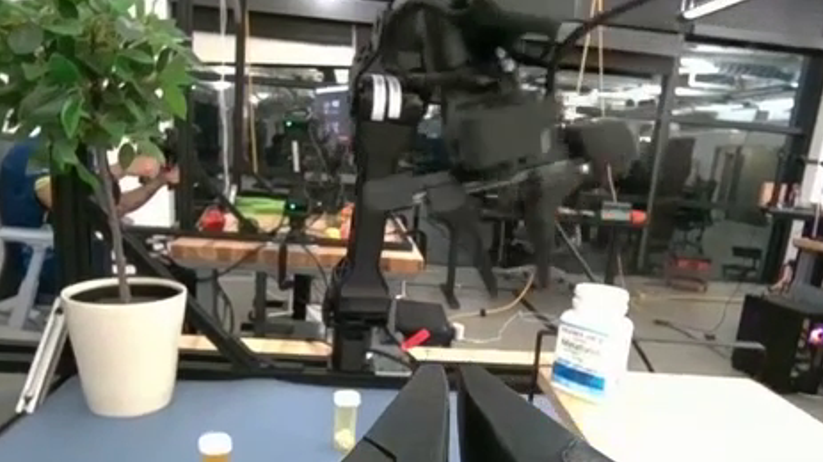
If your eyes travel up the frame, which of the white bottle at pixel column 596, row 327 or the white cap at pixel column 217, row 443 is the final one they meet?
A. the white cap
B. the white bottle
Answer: B.
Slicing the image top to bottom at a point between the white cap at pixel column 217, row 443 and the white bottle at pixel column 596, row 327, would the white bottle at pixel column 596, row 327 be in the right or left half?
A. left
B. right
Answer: B.
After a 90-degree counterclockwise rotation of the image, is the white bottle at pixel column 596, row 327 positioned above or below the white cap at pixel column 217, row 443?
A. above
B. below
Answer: A.
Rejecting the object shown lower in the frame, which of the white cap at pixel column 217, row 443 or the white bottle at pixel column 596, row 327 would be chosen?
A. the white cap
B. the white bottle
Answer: B.
